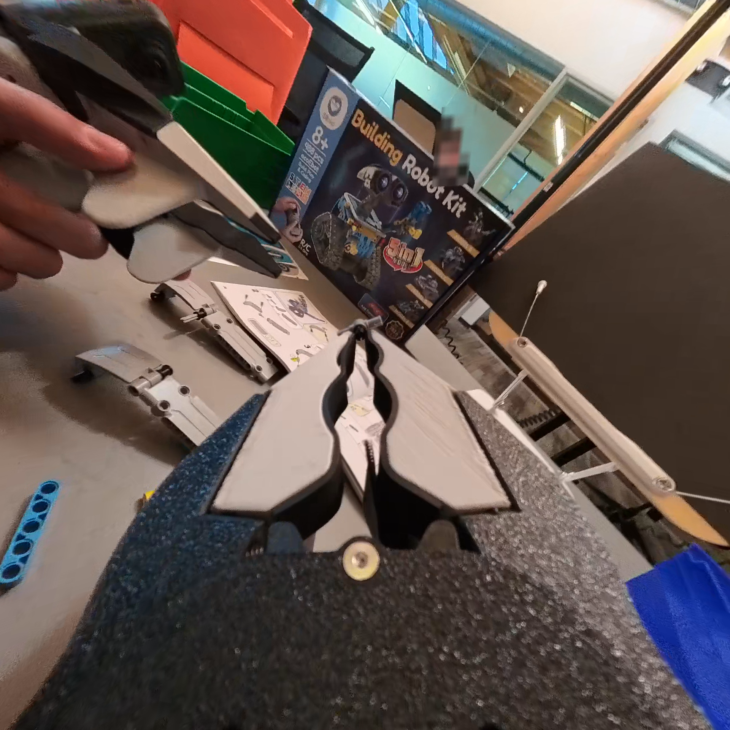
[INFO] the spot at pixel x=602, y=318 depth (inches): 14
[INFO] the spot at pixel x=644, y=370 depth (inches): 13
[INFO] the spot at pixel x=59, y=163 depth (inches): 6
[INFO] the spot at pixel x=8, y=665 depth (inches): 4
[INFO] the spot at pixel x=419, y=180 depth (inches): 16
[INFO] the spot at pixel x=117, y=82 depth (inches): 5
